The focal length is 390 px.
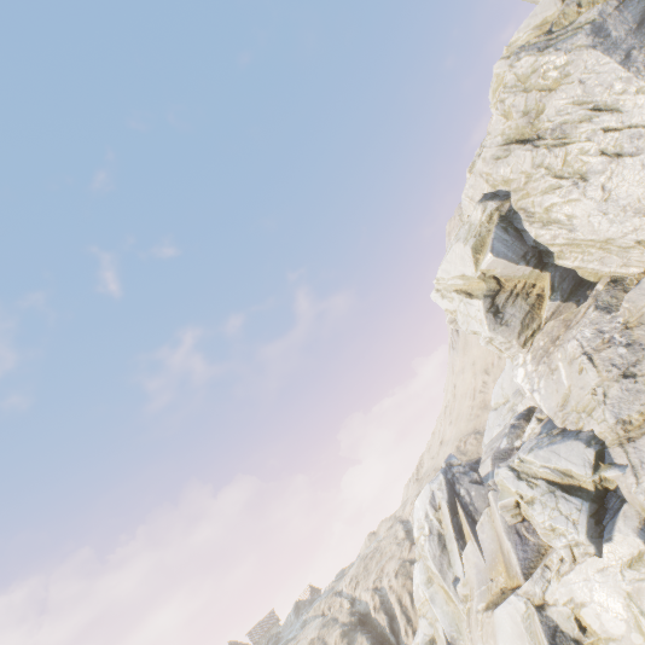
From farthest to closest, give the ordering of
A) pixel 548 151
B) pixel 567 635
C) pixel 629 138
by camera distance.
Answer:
pixel 548 151 > pixel 629 138 > pixel 567 635

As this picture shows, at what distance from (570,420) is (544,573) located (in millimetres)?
6804

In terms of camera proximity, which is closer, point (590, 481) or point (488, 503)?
point (590, 481)

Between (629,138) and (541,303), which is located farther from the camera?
(541,303)

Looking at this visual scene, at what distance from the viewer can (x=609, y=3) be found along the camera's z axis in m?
17.6

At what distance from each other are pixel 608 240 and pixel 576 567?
47.5 feet

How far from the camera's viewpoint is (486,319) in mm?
23883

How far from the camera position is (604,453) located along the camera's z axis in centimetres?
1526

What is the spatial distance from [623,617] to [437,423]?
207ft

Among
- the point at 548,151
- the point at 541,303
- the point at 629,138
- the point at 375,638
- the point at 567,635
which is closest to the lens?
the point at 567,635

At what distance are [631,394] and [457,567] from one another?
1290 cm

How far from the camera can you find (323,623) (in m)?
35.7

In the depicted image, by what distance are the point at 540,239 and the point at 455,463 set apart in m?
14.3

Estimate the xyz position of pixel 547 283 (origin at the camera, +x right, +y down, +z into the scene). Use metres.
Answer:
(12.88, -2.20, 21.40)

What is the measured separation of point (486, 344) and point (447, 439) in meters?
34.7

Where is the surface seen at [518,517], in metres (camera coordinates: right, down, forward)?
(9.59, 9.50, 17.96)

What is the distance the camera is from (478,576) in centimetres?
1879

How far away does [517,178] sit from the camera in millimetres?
21675

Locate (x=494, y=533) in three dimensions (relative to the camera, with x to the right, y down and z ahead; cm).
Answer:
(897, 1093, 1916)

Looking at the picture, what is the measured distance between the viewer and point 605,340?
17.5 metres

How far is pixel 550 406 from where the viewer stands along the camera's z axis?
64.3 ft

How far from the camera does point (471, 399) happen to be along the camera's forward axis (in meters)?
52.0
